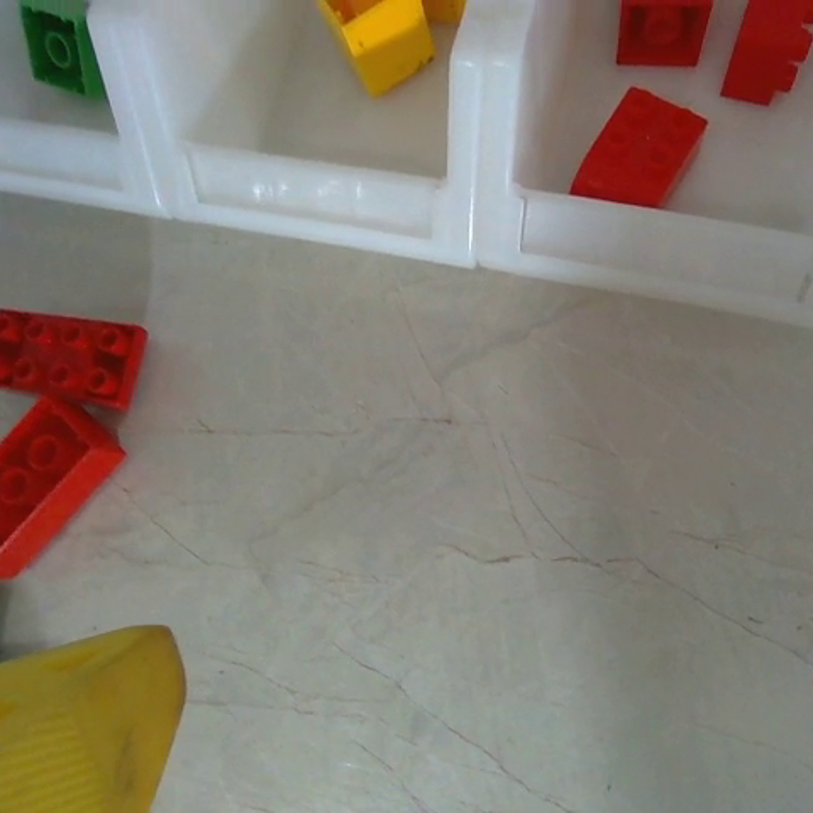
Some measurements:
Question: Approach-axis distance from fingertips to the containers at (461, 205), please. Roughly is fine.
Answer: 15 cm

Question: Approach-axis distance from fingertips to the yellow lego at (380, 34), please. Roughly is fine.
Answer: 22 cm

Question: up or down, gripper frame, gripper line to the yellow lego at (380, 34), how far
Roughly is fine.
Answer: 9 cm up

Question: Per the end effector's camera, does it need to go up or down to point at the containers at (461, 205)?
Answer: up

